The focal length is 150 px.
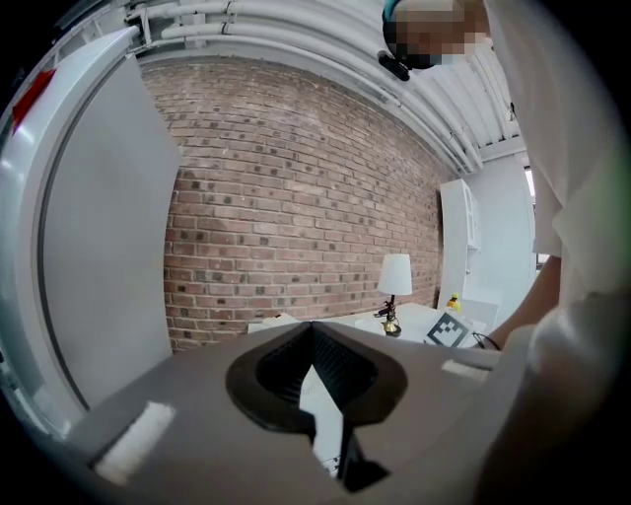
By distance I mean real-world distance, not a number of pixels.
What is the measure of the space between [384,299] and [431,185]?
1388 mm

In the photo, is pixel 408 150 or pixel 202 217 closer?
pixel 202 217

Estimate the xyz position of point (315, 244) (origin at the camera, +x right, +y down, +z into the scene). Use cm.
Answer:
(0.6, -3.2, 78.3)

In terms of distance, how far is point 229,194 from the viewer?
615 millimetres

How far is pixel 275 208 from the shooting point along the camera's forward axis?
27.57 inches

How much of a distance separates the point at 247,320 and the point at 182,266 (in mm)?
393

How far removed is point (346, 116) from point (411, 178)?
79.7 centimetres

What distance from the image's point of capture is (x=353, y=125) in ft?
2.971

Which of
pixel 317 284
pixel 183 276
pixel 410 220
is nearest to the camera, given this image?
pixel 183 276

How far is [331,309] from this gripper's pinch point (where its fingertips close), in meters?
0.780

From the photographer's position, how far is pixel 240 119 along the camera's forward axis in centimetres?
60.7

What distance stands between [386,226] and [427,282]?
2.746 feet

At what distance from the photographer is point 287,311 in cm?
72.7

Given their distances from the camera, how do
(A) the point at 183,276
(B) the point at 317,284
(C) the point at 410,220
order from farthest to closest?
(C) the point at 410,220 > (B) the point at 317,284 > (A) the point at 183,276

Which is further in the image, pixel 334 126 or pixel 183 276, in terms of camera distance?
pixel 334 126

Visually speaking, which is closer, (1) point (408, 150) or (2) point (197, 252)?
(2) point (197, 252)

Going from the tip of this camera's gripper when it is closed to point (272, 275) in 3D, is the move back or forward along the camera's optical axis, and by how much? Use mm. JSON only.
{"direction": "forward", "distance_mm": 589}

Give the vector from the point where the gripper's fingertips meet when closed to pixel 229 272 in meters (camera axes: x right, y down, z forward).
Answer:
(-0.393, 0.050, 0.512)

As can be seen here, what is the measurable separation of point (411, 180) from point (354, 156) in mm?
690

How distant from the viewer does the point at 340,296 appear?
33.46 inches

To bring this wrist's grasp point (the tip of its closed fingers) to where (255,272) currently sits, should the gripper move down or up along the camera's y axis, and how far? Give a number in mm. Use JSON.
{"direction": "down", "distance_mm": 53}

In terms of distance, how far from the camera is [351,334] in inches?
3.27

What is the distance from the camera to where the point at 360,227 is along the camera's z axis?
0.903m

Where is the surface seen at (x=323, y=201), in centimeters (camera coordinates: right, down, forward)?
(5.6, -26.9, 80.2)

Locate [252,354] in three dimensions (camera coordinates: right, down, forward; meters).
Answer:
(-0.030, 0.051, 0.061)

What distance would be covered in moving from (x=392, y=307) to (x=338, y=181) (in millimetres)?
747

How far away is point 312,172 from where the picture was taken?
0.773 meters
